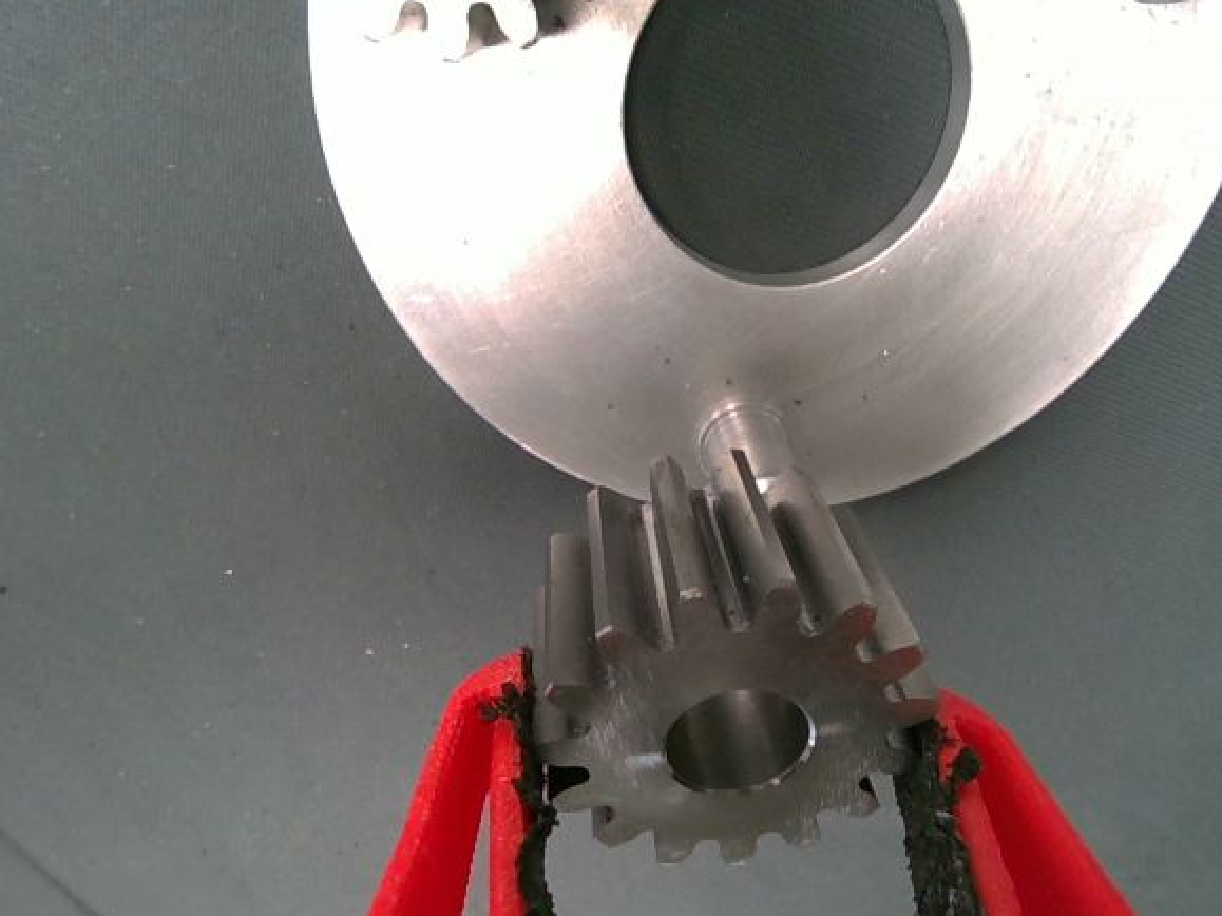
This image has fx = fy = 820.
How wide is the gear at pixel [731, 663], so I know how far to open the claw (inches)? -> About 1.5 inches.
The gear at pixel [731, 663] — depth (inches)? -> About 3.0 inches.
